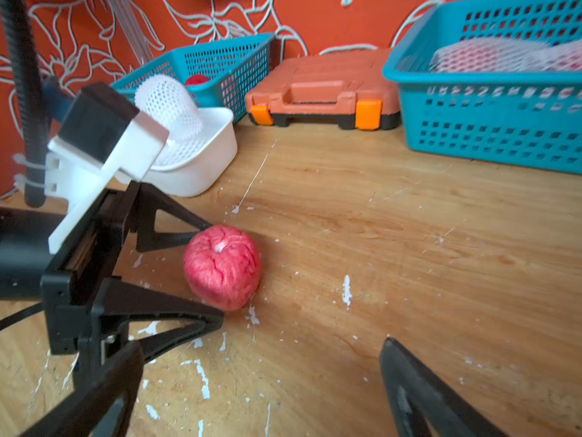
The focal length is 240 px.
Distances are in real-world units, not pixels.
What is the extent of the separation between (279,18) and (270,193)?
16.64 inches

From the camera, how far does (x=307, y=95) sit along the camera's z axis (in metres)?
0.436

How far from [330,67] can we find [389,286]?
15.57 inches

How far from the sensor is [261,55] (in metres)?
0.506

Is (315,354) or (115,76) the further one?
(115,76)

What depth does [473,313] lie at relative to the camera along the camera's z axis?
0.694 ft

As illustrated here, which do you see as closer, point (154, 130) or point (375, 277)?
point (154, 130)

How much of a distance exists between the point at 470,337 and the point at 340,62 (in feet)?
1.467

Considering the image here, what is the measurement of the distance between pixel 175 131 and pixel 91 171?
226mm

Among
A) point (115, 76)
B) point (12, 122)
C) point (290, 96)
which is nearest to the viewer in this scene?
point (290, 96)

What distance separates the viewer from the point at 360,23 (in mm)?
499

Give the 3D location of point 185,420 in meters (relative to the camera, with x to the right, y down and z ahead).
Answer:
(-0.082, 0.145, 0.183)

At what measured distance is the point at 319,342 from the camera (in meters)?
0.210

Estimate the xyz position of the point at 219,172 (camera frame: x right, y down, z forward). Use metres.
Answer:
(-0.116, -0.070, 0.379)

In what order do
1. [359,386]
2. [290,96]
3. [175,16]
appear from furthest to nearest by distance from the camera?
[175,16] > [290,96] > [359,386]

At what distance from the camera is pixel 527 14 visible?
0.377m

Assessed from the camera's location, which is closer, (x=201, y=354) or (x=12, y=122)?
(x=201, y=354)

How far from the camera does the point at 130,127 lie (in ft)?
0.431

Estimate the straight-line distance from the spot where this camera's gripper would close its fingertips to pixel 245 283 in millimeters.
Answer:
118

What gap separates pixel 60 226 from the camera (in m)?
0.135

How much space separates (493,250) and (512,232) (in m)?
0.028

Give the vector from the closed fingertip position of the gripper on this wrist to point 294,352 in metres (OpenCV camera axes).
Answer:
(0.012, 0.054, 0.110)

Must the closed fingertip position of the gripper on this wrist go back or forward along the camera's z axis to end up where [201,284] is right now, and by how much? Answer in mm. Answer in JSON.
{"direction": "forward", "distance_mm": 105}

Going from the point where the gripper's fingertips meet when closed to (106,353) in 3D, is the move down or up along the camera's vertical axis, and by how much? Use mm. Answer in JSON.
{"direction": "down", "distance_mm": 30}

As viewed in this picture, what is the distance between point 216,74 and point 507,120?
61.3 cm

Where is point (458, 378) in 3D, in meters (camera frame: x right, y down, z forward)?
(0.113, 0.102, 0.185)

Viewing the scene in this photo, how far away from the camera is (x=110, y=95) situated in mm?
129
